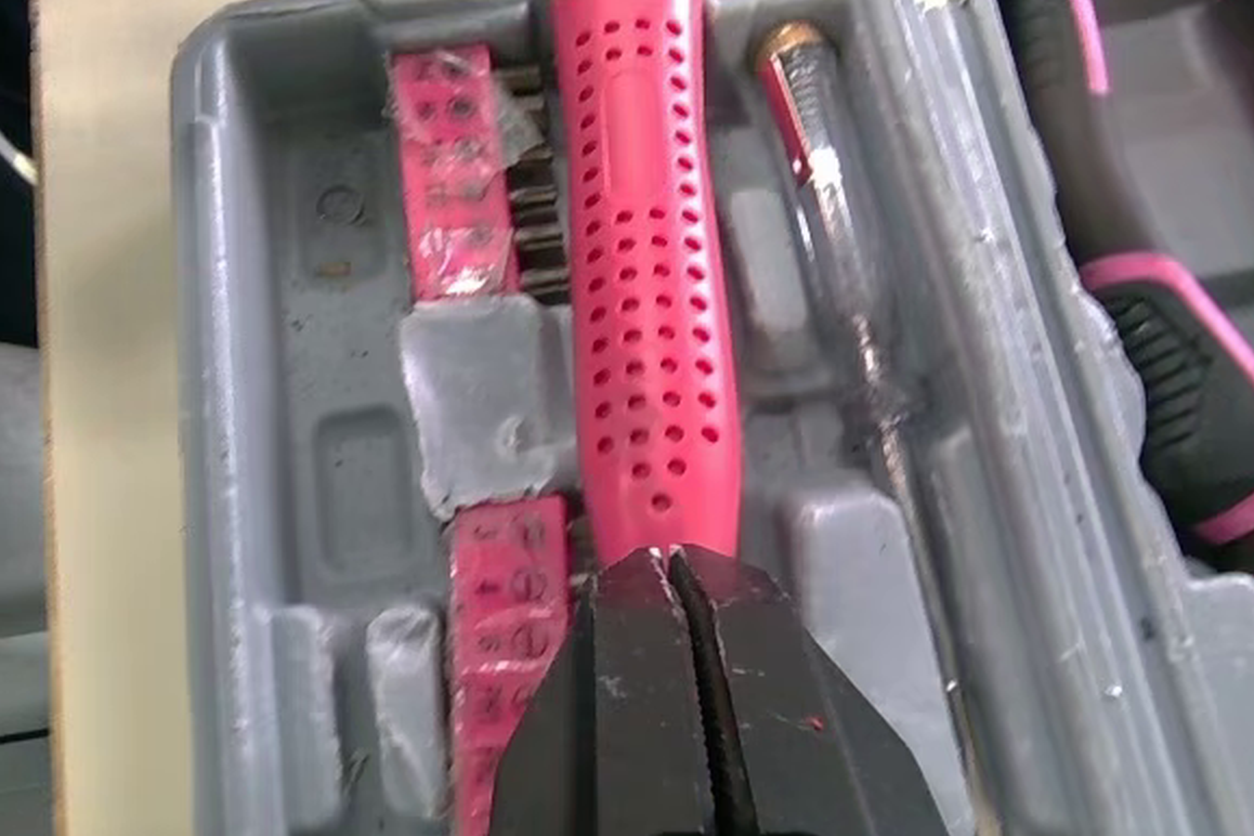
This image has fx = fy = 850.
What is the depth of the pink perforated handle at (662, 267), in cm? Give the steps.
Real size ~ 2.0 cm
Edge pixels: (574, 274), (719, 264)
Apparent size = sqrt((719 - 574)**2 + (274 - 264)**2) = 145 px
Distance from the camera = focal length * real size / apparent size = 850 * 2.0 / 145 = 11.7 cm
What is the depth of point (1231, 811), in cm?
10.8
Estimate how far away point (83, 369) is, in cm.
15.1
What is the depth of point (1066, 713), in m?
0.11
